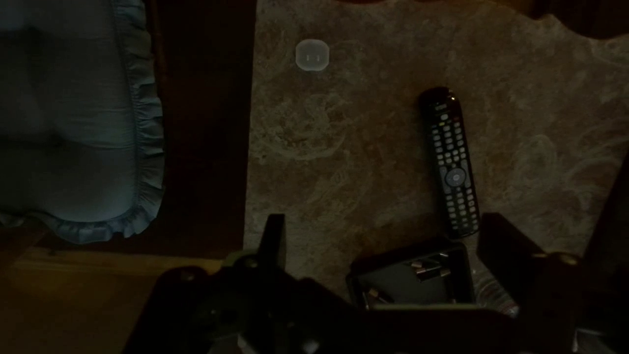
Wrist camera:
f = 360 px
> If the box drawn around the cushioned chair at 79,123 is expanded until it covers the remote at 452,162 too, which vertical edge of the box stays where it was, the right or left one?
A: left B: right
A
> Left or right: which direction should I push the remote at 452,162 to widen its gap from the photo's centre line?
A: right B: left
A
